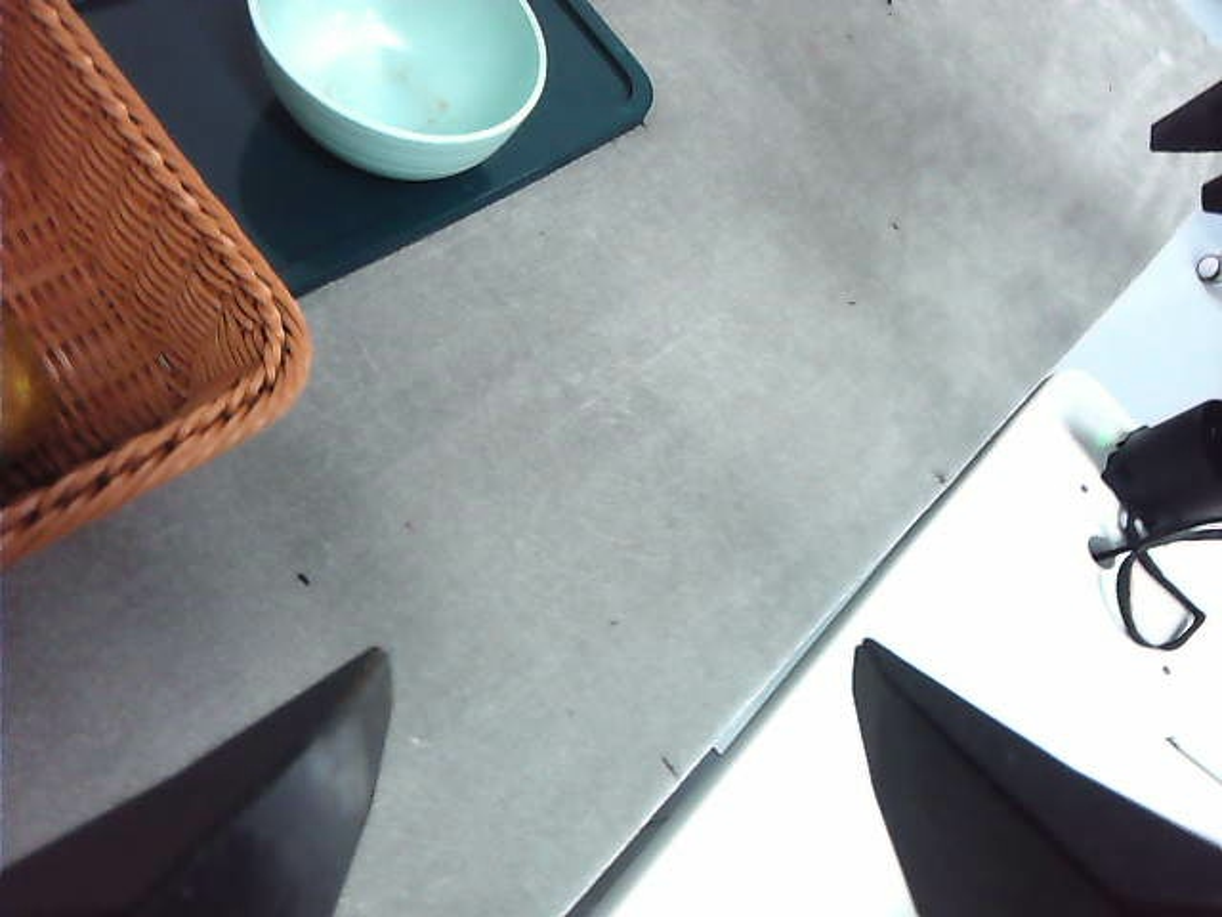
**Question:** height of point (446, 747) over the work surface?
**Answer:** approximately 0.0 centimeters

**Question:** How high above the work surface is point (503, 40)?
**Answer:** approximately 4.2 centimeters

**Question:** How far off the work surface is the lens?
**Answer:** approximately 33.3 centimeters

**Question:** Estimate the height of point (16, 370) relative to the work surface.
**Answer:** approximately 6.9 centimeters

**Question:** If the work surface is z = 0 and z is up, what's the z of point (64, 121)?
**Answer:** approximately 4.6 centimeters

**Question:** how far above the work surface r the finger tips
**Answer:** approximately 21.8 centimeters

